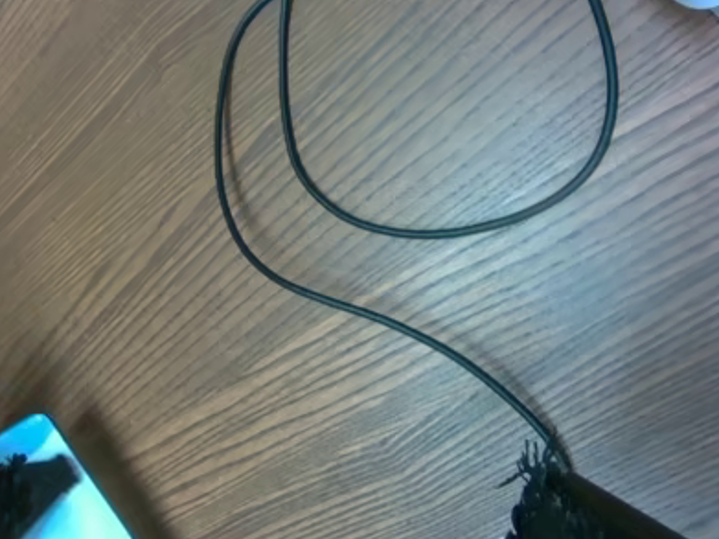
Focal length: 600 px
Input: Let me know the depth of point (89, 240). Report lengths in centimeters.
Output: Somewhere near 40.9 cm.
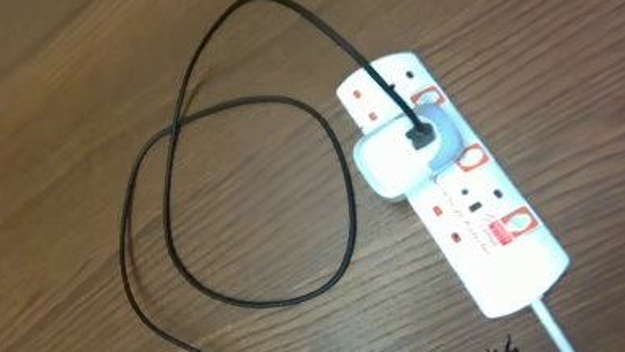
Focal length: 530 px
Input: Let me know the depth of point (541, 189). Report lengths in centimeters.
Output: Somewhere near 40.0 cm.
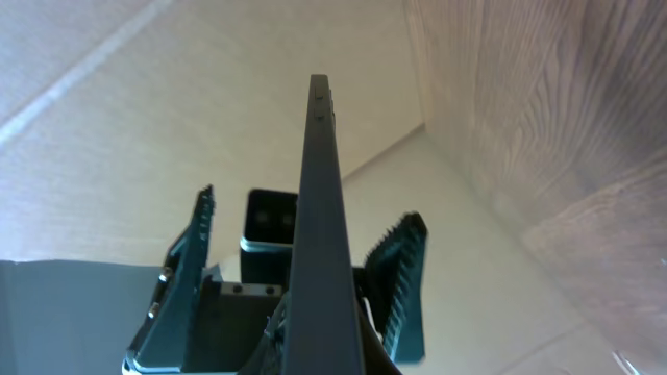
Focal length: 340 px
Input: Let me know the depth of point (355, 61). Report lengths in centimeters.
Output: Somewhere near 59.5 cm.
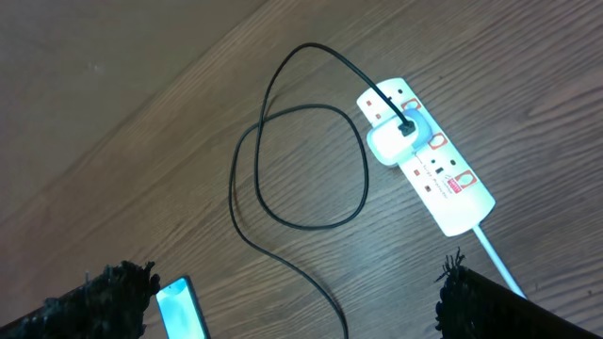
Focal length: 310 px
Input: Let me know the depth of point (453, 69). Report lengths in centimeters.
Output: Somewhere near 39.0 cm.
